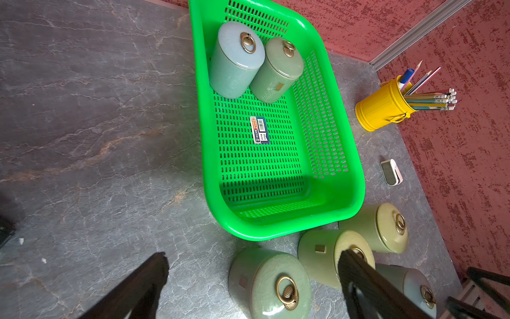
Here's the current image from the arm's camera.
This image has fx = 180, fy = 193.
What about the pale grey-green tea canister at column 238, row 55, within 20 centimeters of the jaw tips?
no
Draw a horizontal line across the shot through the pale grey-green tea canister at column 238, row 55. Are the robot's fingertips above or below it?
In the shot, the robot's fingertips are below the pale grey-green tea canister at column 238, row 55.
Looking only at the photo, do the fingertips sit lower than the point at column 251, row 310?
No.
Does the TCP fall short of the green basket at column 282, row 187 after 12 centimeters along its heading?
yes
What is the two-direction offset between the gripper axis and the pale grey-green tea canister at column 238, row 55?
Move 2.1 centimeters to the left and 9.5 centimeters up.
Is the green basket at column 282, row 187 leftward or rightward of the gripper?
That's right.
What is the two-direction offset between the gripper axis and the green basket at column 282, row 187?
The sideways and vertical offset from the gripper's axis to the green basket at column 282, row 187 is 5.7 centimeters to the right and 11.2 centimeters down.
